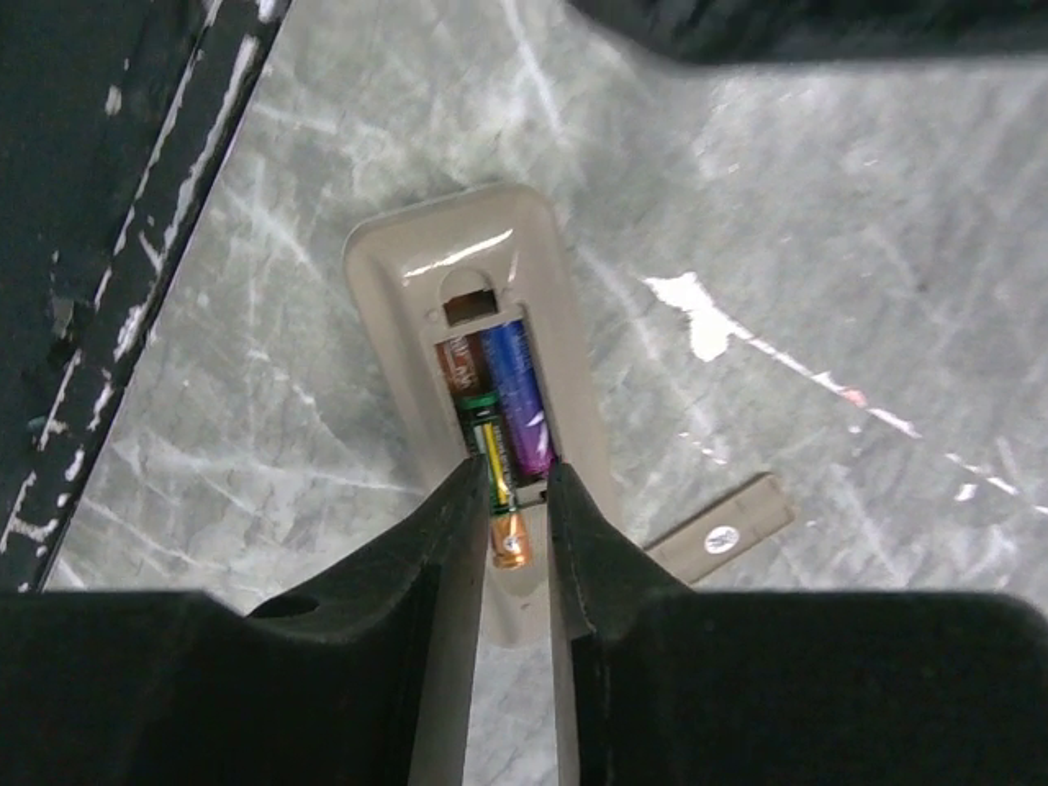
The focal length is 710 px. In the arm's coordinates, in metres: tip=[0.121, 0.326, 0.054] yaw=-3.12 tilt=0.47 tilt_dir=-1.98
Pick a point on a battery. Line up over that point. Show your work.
Battery: at (483, 426)
Going straight down, the gripper lands at: (497, 424)
Error right in the image: about -0.003 m
Error up in the image: about -0.001 m
Image right, in the arm's axes = (cos(yaw), sin(yaw)) = (cos(-3.12), sin(-3.12)) = (-1.000, -0.022)
Image up, in the arm's axes = (-sin(yaw), cos(yaw)) = (0.022, -1.000)
Move = error right * image right + error up * image up = -0.003 * (-1.000, -0.022) + (-0.001) * (0.022, -1.000) = (0.003, 0.001) m
Goal = tip + move = (0.121, 0.326) + (0.003, 0.001) = (0.124, 0.327) m
Length of the move = sqrt(0.003^2 + 0.001^2) = 0.003 m
Lined up to begin with (within 0.02 m)? 0.003 < 0.02, so yes
